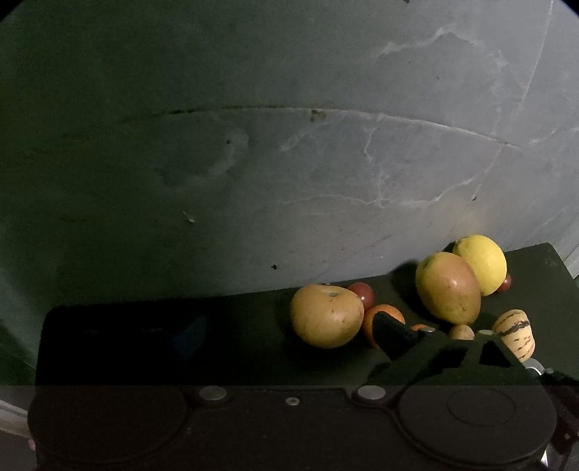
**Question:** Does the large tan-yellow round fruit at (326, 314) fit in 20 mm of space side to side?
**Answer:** no

